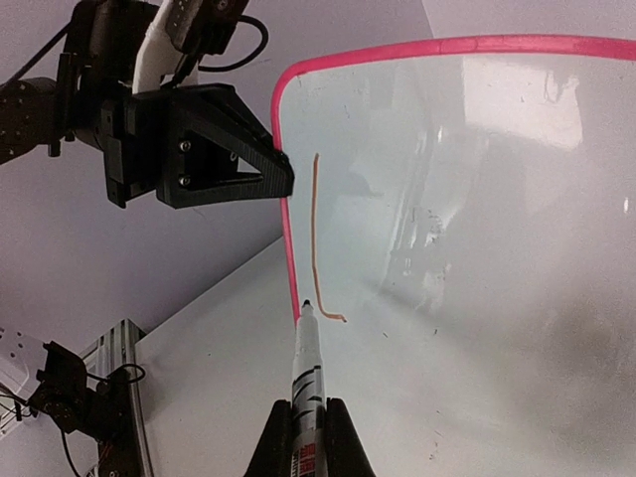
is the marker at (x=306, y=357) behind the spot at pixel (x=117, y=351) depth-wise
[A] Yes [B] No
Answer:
[B]
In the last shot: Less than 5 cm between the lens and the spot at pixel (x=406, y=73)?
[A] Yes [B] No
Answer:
[B]
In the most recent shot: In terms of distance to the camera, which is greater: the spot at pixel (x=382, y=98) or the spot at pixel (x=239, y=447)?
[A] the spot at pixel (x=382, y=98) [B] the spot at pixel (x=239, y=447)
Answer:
[B]
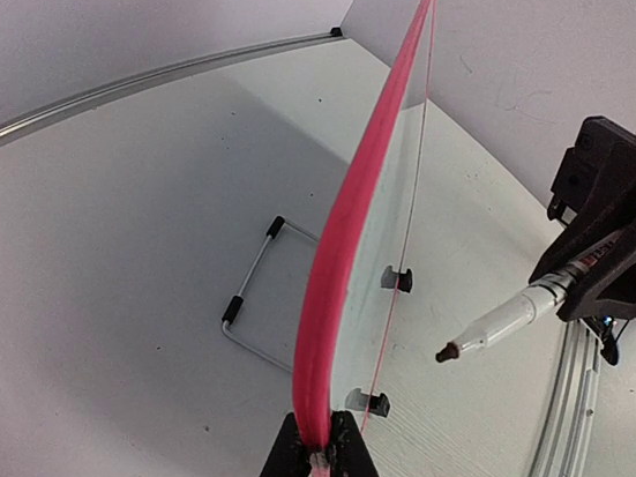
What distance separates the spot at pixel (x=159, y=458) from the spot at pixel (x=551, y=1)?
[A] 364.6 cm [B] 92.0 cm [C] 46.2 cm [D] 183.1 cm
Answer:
[B]
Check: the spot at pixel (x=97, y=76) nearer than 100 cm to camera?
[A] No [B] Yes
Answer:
[B]
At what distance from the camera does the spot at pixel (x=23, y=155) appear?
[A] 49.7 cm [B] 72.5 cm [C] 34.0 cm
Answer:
[C]
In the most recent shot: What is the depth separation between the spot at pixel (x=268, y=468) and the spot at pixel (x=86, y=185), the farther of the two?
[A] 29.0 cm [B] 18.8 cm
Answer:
[A]
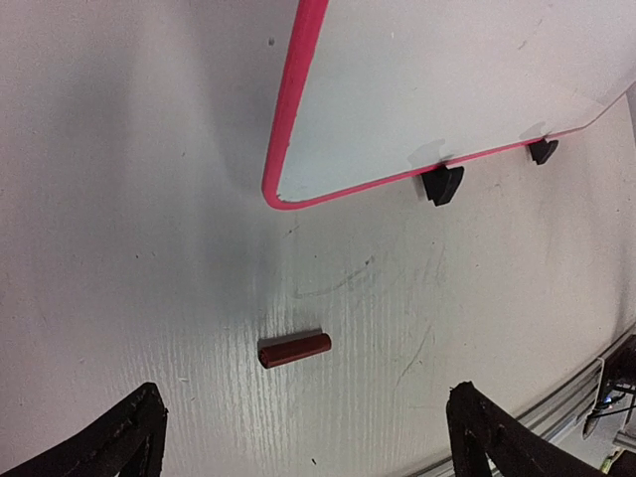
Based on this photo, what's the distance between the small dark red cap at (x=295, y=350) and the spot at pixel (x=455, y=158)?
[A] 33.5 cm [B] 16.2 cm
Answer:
[B]
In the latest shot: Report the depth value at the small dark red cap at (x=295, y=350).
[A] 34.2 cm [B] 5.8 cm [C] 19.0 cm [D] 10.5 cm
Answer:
[C]
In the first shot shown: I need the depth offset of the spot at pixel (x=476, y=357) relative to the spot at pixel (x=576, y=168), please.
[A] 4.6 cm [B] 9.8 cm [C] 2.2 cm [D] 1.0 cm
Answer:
[A]
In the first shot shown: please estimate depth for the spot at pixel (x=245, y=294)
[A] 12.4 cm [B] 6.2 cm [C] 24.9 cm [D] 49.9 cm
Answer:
[D]
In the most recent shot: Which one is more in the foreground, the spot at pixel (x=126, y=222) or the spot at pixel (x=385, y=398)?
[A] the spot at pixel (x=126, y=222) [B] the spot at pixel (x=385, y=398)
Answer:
[A]
